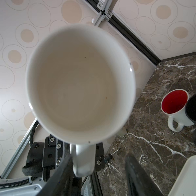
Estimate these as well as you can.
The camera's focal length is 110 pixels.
Input: What distance along the pointing axis separates the jaws from the red-lined white mug at column 174, row 103 (cm)?
Output: 26.6 cm
Input: Would you say the red-lined white mug at column 174, row 103 is left or right of the gripper?
Output: Right
